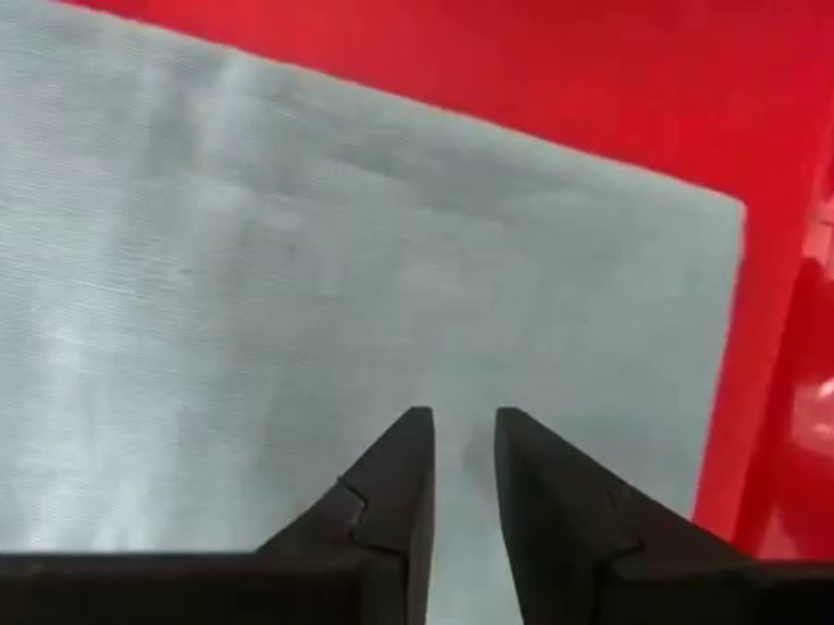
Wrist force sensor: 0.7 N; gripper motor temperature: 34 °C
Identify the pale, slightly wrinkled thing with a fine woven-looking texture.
It looks like a piece of grey-white cloth.
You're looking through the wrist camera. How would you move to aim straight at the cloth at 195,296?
The planar move that aligns the end effector with the cloth at 195,296 is 54 millimeters left and 23 millimeters up.
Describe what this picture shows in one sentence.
A dark two-fingered gripper is poised over a pale grey, cloth-like sheet with a straight edge and a corner, lying on a bright red surface.
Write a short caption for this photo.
Gripper above pale fabric on red
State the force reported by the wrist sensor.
0.7 N
